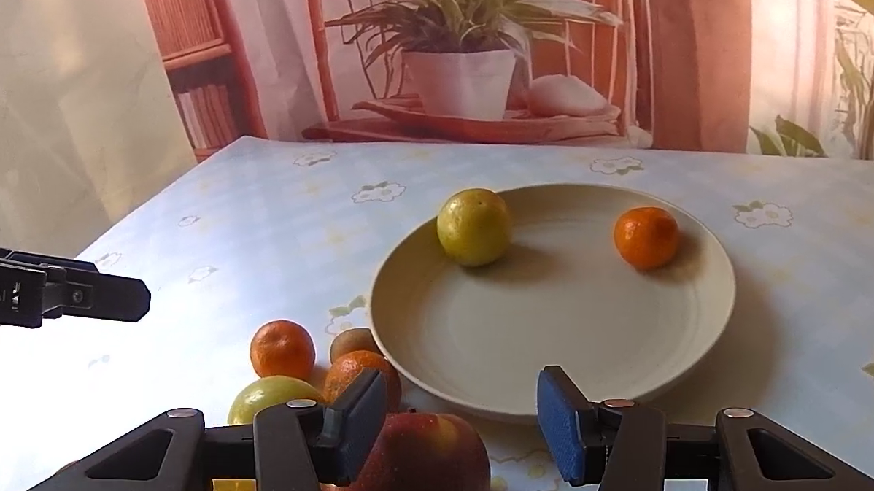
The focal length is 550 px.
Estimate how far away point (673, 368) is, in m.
0.234
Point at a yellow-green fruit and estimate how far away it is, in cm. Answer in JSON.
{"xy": [252, 395], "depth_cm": 21.5}
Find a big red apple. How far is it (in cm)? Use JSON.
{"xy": [439, 457], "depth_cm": 15.1}
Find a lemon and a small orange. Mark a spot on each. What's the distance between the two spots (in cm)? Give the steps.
Lemon: at (476, 230), depth ≈ 31.9 cm
Small orange: at (646, 236), depth ≈ 29.7 cm
Gap in the image plane ≈ 9.6 cm
Depth gap = 31.9 - 29.7 = 2.2 cm
Total distance = √(gap in the image plane² + depth gap²) = √(9.6² + 2.2²) = 9.8 cm
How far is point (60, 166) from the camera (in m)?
0.867
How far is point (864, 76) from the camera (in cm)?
43.3
